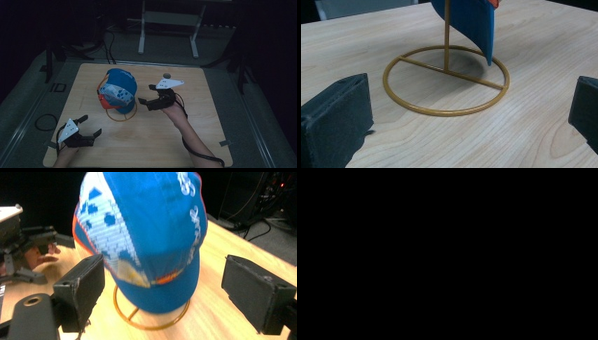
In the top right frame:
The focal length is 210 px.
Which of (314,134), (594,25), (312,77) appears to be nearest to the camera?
(314,134)

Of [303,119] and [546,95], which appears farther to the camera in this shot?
[546,95]

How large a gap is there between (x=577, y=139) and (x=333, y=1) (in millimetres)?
1729

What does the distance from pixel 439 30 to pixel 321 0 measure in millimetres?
1414

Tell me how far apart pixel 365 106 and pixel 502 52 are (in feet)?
0.907

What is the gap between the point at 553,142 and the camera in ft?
0.607

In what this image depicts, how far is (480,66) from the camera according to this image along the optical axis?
290 millimetres

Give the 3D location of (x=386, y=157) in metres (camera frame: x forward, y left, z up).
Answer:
(0.170, 0.051, -0.059)

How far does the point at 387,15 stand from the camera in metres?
0.477

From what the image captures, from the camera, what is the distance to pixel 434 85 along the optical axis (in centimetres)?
25.1

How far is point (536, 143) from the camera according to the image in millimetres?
184

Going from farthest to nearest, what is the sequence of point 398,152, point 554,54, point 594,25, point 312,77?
point 594,25, point 554,54, point 312,77, point 398,152

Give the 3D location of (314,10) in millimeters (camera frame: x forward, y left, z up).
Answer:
(1468, 969, 529)

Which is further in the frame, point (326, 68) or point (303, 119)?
point (326, 68)

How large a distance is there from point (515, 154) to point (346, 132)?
0.464 ft

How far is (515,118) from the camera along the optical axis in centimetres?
20.9

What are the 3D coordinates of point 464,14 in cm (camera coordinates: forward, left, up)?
(24.4, -1.8, 8.3)

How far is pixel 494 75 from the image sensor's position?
273 millimetres

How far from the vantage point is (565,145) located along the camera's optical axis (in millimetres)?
183

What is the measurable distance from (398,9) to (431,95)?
0.359 metres

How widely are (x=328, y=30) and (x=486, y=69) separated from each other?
31.1 centimetres

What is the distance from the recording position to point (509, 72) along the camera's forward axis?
0.282m

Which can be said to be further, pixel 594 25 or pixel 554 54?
pixel 594 25
